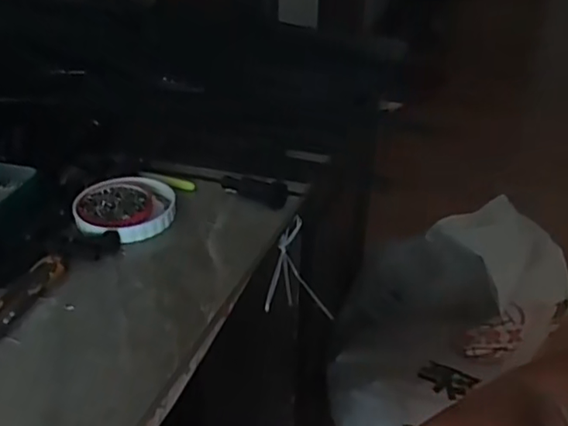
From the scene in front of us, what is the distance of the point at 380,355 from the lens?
3.304ft

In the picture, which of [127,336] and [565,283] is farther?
[565,283]

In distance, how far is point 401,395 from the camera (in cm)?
103.1

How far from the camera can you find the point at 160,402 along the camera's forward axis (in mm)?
394

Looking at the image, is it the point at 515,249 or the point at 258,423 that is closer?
the point at 515,249

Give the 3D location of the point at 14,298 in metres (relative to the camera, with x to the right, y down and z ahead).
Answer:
(-0.202, 0.064, 0.454)

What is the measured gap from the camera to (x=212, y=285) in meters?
0.478

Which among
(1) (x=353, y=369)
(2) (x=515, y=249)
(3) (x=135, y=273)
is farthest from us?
(1) (x=353, y=369)

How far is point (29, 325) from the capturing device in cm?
43.7

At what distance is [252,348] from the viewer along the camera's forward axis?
3.291 ft

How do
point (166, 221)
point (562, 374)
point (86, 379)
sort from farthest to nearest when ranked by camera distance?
point (166, 221), point (86, 379), point (562, 374)

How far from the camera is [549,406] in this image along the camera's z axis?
0.919 feet

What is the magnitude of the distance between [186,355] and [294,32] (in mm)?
1023

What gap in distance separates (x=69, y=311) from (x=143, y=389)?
104 mm

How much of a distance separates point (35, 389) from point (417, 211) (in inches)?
44.18

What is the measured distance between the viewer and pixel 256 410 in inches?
43.02

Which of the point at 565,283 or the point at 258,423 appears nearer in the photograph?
the point at 565,283

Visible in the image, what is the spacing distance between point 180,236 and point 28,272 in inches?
5.05

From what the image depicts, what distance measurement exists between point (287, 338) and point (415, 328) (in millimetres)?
281

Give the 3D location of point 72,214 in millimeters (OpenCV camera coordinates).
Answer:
(-187, 2, 536)

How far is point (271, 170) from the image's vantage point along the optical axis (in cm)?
82.8

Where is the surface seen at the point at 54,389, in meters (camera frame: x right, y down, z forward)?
(-0.145, 0.112, 0.385)

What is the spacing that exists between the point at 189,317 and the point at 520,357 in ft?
2.042
